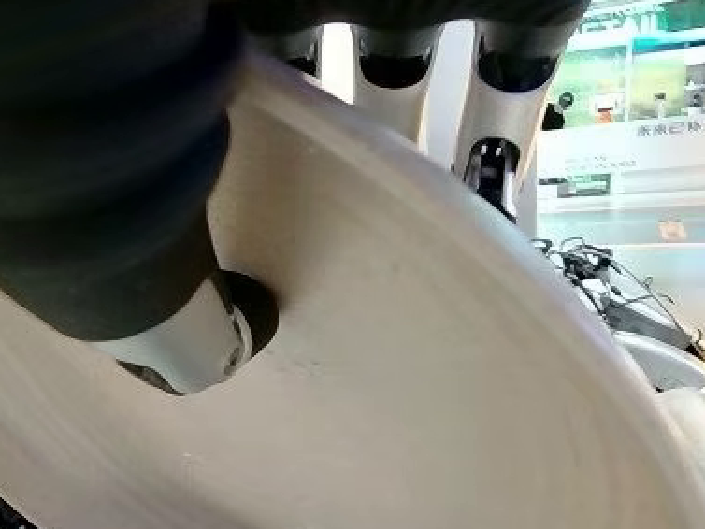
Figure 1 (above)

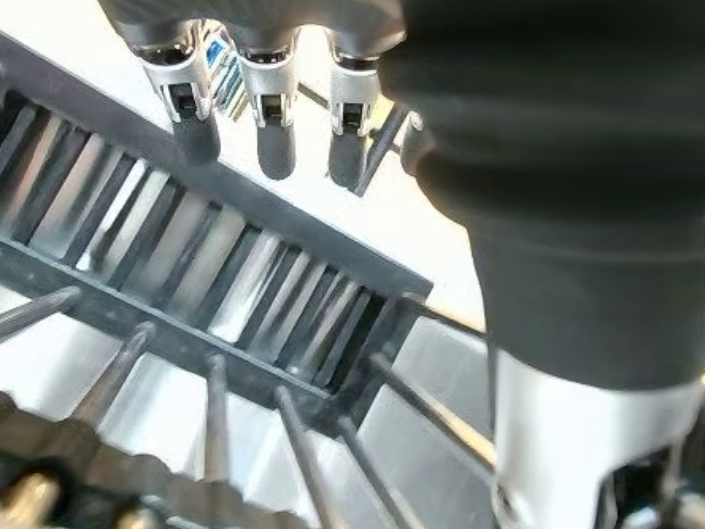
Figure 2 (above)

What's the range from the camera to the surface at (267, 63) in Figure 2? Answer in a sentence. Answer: Looking through the camera, the surface at (267, 63) in Figure 2 is about 0.140 m away.
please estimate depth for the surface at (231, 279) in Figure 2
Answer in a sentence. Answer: The surface at (231, 279) in Figure 2 has a depth from the camera of 0.212 m.
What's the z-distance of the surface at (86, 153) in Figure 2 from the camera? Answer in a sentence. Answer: As far as I can tell, the surface at (86, 153) in Figure 2 is 0.190 m from the camera.
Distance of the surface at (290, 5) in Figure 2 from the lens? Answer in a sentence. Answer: Relative to the camera, the surface at (290, 5) in Figure 2 sits at a depth of 0.081 m.
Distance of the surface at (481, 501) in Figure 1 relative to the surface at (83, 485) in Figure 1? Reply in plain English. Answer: Straight-line distance, the surface at (83, 485) in Figure 1 to the surface at (481, 501) in Figure 1: 0.132 m.
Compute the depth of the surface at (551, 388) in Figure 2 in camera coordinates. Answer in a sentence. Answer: From the lens, the surface at (551, 388) in Figure 2 is about 0.071 m away.
